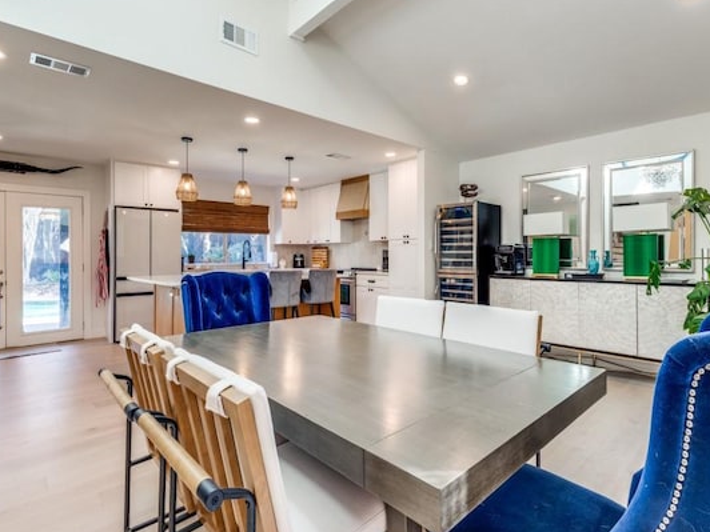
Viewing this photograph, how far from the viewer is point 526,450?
39.8 inches

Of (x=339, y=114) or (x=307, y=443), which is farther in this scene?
(x=339, y=114)

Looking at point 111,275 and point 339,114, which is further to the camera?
point 111,275

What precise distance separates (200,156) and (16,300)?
9.57 feet

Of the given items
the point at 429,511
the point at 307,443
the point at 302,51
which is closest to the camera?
the point at 429,511

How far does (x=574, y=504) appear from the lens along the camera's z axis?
44.0 inches

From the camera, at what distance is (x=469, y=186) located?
502cm

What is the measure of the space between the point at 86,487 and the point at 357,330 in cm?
160

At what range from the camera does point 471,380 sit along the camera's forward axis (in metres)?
1.35

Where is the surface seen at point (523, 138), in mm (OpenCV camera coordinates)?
(1937, -1478, 4502)

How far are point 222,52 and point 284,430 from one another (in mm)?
2911

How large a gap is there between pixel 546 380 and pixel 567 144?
13.0ft

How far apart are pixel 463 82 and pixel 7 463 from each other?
4.46 metres

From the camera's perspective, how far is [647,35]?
291 cm

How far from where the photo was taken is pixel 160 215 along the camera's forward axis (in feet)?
18.0

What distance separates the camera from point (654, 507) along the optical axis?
591mm

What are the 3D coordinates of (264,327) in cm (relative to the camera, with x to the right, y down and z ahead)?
(-53, 35, 234)

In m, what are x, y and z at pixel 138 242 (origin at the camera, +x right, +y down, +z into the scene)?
(-2.91, -0.33, 5.28)

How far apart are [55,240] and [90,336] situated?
138 cm

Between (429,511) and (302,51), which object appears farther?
(302,51)

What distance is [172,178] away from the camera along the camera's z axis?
561 centimetres

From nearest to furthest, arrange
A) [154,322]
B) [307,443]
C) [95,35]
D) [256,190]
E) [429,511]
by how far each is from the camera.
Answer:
[429,511]
[307,443]
[95,35]
[154,322]
[256,190]

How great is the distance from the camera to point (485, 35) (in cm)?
321
